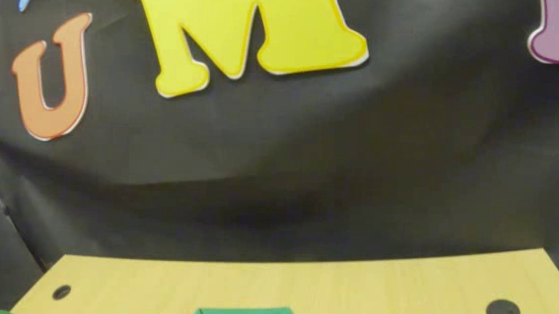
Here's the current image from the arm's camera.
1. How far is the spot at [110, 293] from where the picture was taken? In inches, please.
~19.5 in
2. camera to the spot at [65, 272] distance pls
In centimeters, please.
~58.8 cm
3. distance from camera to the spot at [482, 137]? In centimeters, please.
~37.9 cm
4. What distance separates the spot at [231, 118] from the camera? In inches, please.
~19.1 in
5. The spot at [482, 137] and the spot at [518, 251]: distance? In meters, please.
~0.260 m
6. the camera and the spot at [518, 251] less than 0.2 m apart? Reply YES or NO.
NO
